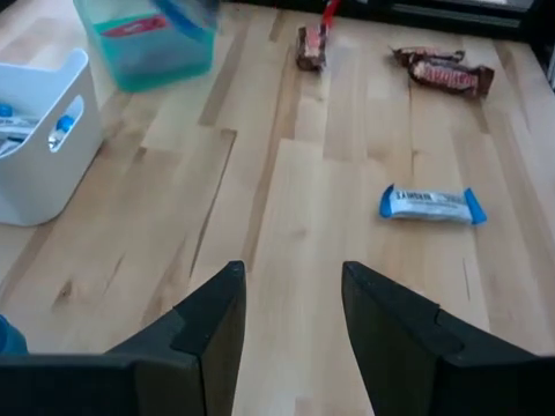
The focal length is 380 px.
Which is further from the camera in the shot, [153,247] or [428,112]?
[428,112]

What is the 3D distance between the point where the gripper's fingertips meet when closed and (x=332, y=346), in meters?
0.165

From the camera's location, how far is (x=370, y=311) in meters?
0.085

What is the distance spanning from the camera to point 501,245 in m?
0.320

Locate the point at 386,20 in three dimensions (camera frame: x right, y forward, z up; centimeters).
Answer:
(15.8, 54.8, 27.2)

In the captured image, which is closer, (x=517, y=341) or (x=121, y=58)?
(x=517, y=341)

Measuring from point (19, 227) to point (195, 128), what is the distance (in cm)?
17.9

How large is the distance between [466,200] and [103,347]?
310 millimetres

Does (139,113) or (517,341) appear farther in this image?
(139,113)

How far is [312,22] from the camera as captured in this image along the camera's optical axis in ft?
1.751

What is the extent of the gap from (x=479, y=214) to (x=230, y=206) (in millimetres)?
211

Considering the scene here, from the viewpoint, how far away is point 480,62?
0.504 meters

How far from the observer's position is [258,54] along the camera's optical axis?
18.48 inches

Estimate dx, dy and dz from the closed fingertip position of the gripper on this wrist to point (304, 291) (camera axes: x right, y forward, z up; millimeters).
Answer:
(15, 167, -42)

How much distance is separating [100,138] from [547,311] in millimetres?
399

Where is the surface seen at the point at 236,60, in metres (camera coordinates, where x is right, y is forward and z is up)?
(-0.051, 0.458, 0.181)

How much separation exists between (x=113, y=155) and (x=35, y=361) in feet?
1.121

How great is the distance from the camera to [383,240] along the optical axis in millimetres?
312

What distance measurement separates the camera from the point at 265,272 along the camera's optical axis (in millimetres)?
284

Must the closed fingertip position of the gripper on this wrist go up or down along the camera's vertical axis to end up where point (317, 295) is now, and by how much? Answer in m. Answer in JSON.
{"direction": "down", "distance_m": 0.044}

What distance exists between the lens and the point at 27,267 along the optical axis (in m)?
0.267

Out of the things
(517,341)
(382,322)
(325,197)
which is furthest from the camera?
(325,197)

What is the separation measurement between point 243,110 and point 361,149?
13.1 cm

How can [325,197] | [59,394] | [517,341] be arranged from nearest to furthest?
1. [59,394]
2. [517,341]
3. [325,197]

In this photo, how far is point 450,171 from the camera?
1.212ft

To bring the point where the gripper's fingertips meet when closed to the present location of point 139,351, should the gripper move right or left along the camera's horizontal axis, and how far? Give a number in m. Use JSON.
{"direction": "left", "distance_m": 0.027}

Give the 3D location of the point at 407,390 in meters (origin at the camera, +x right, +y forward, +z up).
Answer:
(0.024, 0.070, -0.034)
